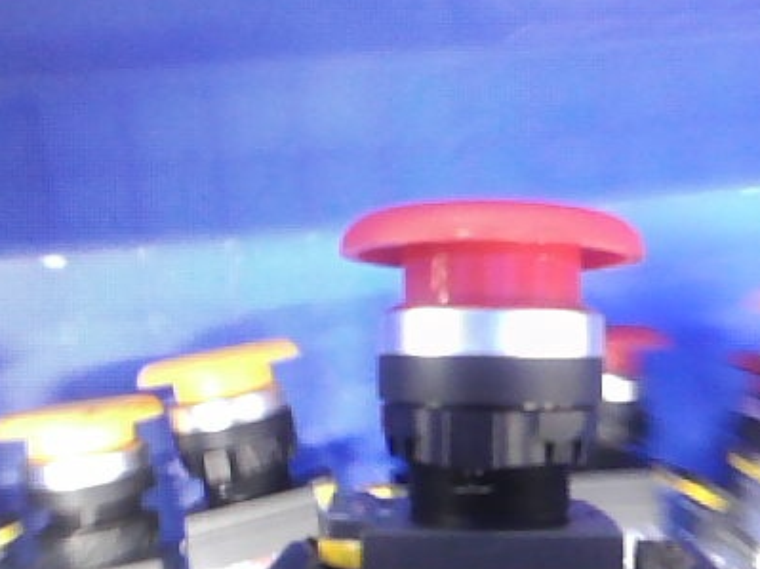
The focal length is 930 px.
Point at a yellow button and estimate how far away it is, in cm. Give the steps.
Position in the image: (202, 377)
Endpoints: (214, 351), (224, 397)
Size in pixels = √((224 - 214)² + (397 - 351)²) = 47 px
Actual size ≈ 1.2 cm
Depth = focal length × actual size / size in pixels = 930 × 1.2 / 47 = 23.7 cm
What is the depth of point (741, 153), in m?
0.28
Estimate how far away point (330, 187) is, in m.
0.26
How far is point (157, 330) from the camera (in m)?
0.26
